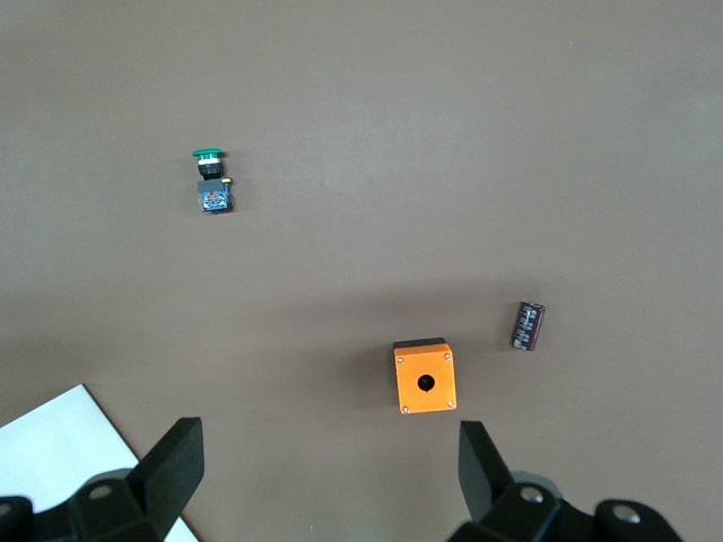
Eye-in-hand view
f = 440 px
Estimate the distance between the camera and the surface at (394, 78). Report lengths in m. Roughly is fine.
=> 0.56 meters
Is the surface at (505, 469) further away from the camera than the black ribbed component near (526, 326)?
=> No
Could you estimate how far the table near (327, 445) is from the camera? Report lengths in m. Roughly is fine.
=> 0.63 meters
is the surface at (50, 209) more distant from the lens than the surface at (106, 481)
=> Yes
